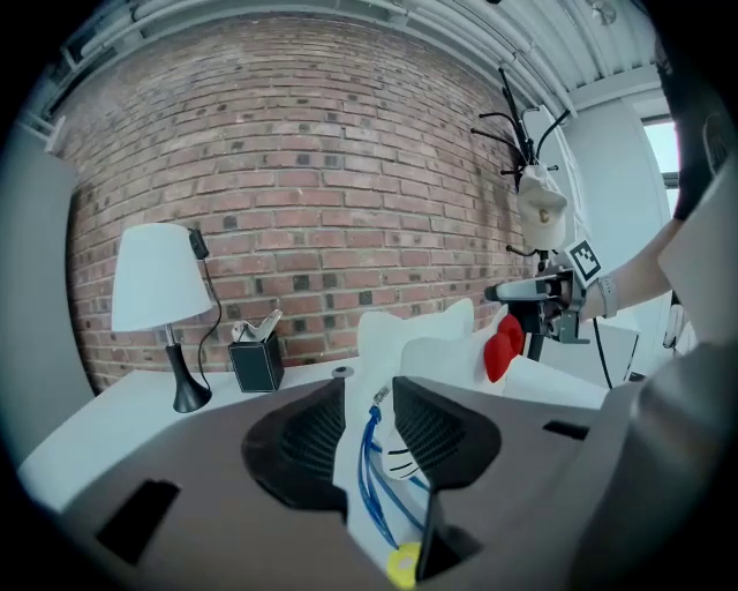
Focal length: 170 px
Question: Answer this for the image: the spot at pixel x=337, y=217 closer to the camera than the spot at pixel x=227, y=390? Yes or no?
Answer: No.

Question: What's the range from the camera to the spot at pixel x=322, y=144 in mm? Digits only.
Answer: 416

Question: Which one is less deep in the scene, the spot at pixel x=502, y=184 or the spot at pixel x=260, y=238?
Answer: spot at pixel x=260, y=238

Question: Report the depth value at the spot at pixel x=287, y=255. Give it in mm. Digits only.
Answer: 432

